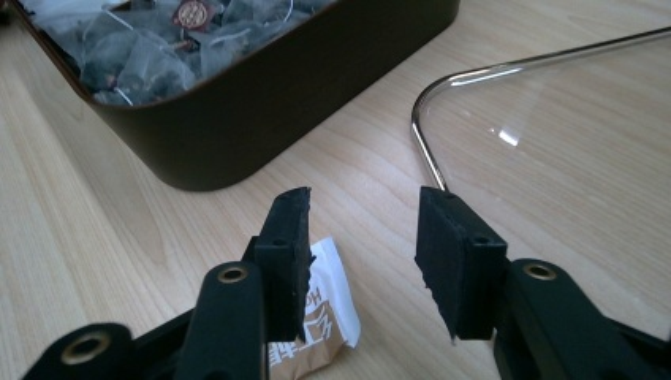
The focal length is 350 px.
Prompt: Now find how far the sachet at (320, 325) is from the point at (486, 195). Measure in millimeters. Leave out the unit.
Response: 99

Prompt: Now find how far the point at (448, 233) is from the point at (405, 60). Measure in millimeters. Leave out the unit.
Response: 181

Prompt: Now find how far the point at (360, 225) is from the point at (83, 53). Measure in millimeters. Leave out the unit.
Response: 171

